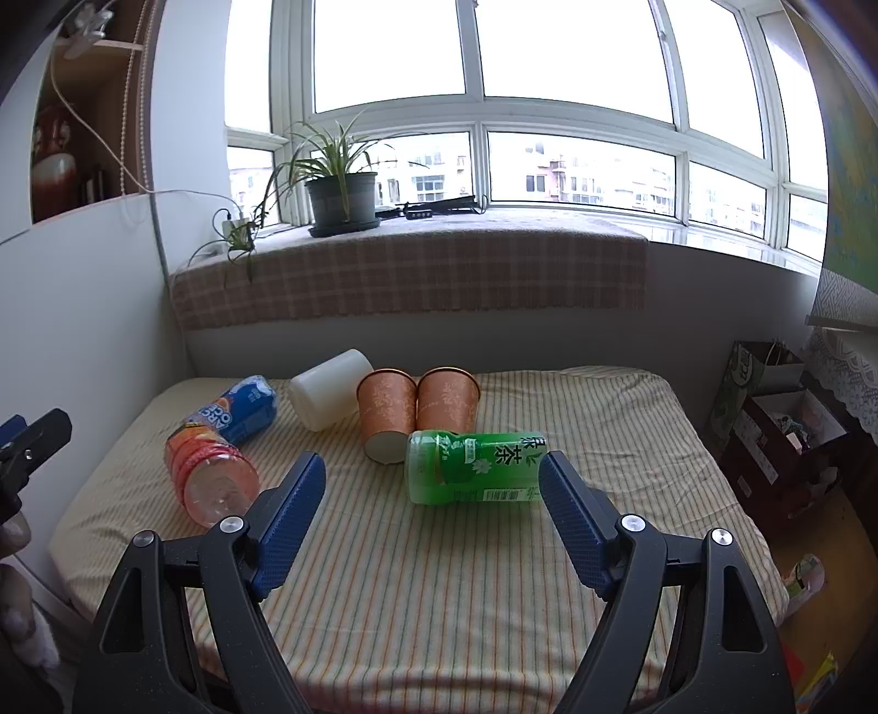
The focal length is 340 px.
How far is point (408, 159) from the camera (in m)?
1.10
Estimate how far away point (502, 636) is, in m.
0.17
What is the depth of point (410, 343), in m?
0.57
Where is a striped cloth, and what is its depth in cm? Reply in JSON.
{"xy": [404, 606], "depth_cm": 20.1}
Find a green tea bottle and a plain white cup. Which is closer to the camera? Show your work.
Green tea bottle: at (449, 467), depth ≈ 25.4 cm
Plain white cup: at (321, 395), depth ≈ 36.0 cm
Comparison: 25.4 < 36.0
Closer: green tea bottle
